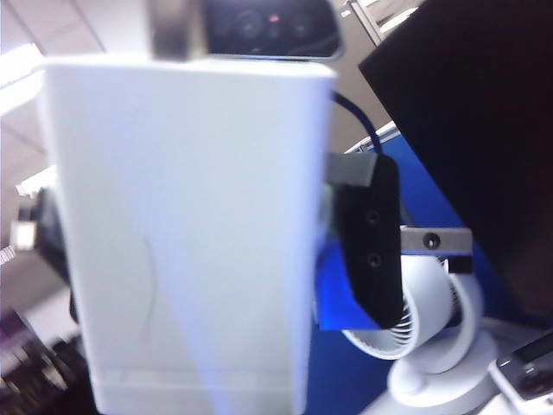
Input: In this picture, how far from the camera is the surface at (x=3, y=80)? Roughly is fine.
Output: Around 2.7 metres.
